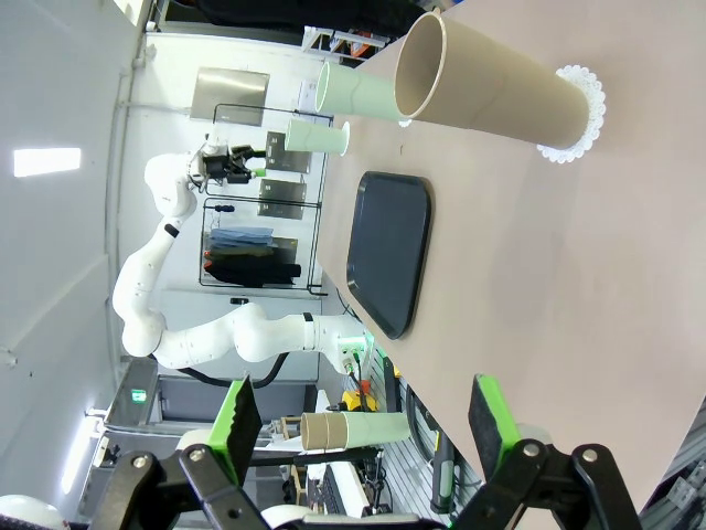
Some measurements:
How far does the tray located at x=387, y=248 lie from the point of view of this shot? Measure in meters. 0.714 meters
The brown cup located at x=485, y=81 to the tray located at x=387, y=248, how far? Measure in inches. 18.8 inches
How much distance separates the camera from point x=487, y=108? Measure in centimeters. 26.4 centimeters
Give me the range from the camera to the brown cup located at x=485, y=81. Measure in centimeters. 24.4 centimeters
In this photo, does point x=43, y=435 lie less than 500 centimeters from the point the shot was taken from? Yes
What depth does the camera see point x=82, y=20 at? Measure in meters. 2.117 meters
